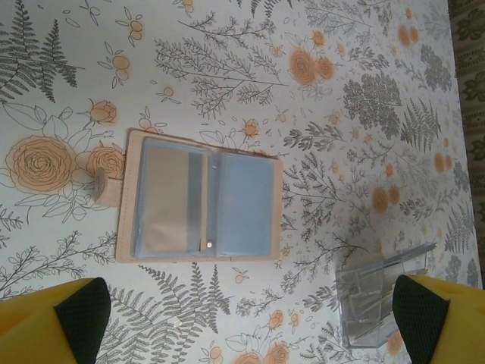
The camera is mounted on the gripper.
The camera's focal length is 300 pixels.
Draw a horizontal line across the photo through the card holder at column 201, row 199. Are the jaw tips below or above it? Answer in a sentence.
In the photo, the jaw tips are below the card holder at column 201, row 199.
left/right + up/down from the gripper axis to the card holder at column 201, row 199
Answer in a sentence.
Move the gripper 1.6 inches to the left and 2.2 inches down.
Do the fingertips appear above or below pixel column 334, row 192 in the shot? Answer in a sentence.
In the shot, the fingertips are below pixel column 334, row 192.
